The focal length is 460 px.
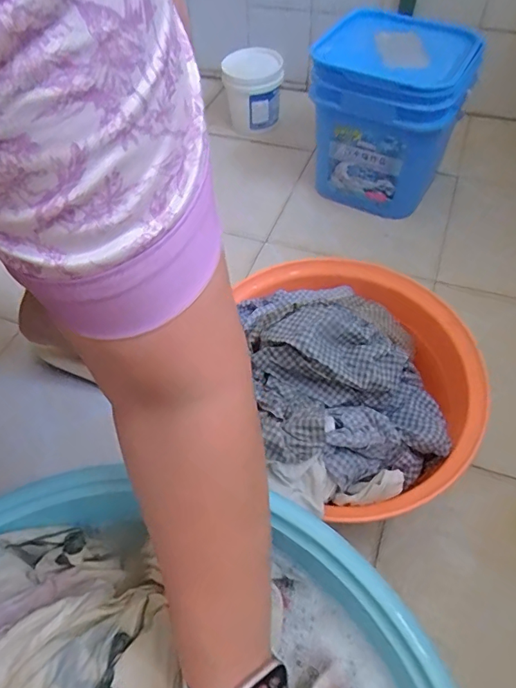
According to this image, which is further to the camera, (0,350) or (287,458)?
(0,350)

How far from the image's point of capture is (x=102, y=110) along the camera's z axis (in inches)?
6.37

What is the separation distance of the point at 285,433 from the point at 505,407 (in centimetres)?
49.5

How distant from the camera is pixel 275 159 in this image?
1.097 m

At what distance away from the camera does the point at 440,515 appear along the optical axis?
21.82 inches

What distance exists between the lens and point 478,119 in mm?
980

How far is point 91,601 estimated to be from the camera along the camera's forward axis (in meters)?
0.365

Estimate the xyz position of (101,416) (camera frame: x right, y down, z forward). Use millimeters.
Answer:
(-221, 103, 649)

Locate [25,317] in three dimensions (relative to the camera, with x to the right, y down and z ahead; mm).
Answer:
(-306, -34, 604)

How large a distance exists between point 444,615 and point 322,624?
20.6 centimetres

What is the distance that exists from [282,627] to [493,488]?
1.053ft

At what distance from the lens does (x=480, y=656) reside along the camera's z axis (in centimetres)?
47.7

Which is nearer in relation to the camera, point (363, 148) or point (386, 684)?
point (386, 684)

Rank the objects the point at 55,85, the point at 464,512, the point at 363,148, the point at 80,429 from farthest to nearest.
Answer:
the point at 363,148, the point at 80,429, the point at 464,512, the point at 55,85

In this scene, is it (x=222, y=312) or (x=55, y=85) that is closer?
(x=55, y=85)

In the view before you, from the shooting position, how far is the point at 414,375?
1.647 feet

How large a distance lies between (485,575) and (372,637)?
0.783ft

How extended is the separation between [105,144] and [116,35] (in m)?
0.035

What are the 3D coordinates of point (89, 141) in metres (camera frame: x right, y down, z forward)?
(-0.061, -0.073, 0.165)

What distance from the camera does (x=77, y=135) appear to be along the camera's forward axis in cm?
16.2

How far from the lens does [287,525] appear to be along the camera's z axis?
0.382m

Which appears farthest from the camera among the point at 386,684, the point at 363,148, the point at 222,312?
the point at 363,148

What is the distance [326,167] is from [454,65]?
241mm
